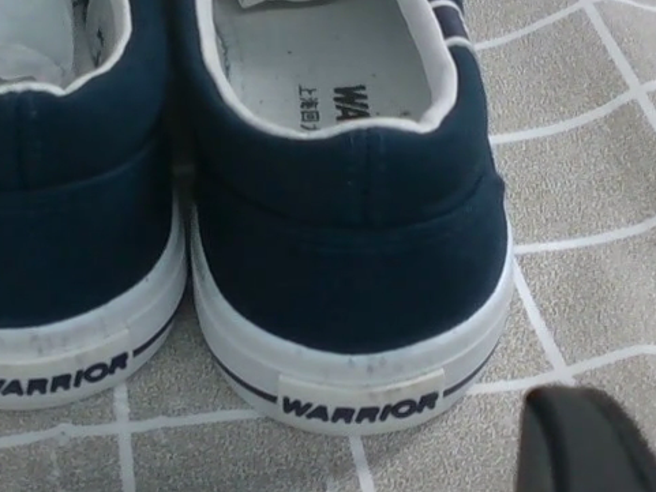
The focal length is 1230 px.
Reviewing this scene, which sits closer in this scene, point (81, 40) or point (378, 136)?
point (378, 136)

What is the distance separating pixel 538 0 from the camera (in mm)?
360

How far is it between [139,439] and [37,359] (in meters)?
0.03

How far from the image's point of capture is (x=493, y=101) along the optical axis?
32.7cm

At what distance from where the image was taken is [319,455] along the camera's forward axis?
9.71 inches

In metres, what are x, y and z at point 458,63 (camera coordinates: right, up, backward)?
(0.023, 0.033, -0.222)

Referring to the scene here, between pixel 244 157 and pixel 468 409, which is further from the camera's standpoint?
pixel 468 409

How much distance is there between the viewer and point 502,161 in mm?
311

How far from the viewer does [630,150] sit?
1.040 feet

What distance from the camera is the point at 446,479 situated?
24.5 cm

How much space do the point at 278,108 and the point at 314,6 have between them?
0.04 meters

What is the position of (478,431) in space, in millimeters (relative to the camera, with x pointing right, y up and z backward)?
(30, -37, -253)

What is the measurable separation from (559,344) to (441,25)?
7.6cm

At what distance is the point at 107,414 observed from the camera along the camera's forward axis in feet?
0.82

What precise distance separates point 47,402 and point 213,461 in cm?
3.5

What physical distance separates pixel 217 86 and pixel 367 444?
8.0 cm

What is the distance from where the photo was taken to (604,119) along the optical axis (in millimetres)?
325

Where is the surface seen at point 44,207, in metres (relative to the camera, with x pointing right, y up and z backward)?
(-0.049, 0.006, -0.209)

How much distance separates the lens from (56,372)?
0.770 feet
